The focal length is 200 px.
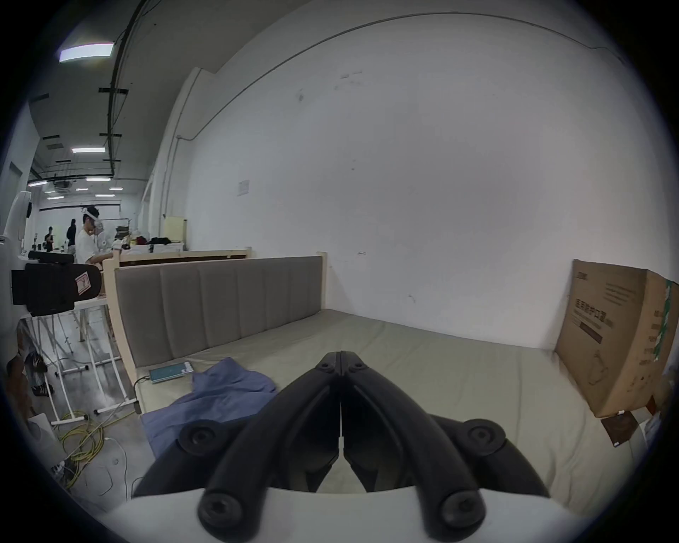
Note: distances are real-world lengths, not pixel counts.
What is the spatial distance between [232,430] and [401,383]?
2.174 ft

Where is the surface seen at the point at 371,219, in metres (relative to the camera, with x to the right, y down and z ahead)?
(0.195, -0.313, 1.163)

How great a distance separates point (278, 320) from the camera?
39.72 inches

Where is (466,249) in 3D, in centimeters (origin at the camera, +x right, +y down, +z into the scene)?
(65.4, -11.5, 89.5)

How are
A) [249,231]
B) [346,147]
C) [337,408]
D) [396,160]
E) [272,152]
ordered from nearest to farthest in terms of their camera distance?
1. [337,408]
2. [396,160]
3. [346,147]
4. [272,152]
5. [249,231]

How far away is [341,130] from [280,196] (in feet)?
2.373

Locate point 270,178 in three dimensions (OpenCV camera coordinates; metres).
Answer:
(-0.619, -0.838, 1.616)

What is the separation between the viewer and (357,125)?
1.137 meters

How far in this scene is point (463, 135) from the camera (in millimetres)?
806

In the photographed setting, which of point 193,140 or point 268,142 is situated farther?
point 193,140

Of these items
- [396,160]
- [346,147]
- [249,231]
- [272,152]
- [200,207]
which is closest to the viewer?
[396,160]

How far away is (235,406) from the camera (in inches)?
15.55

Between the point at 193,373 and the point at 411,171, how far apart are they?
4.495 ft

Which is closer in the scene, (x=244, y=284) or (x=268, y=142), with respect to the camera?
(x=244, y=284)

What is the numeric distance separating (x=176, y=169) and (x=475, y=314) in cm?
526.9

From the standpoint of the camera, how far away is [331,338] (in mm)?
909

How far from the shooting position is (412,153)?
984mm

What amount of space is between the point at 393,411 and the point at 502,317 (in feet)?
3.710

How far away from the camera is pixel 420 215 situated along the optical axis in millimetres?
1008

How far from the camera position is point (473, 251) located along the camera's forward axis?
2.874 ft

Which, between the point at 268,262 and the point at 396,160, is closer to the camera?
the point at 268,262

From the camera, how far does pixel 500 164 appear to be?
72.7 cm

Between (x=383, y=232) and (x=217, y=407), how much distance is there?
1.108 meters
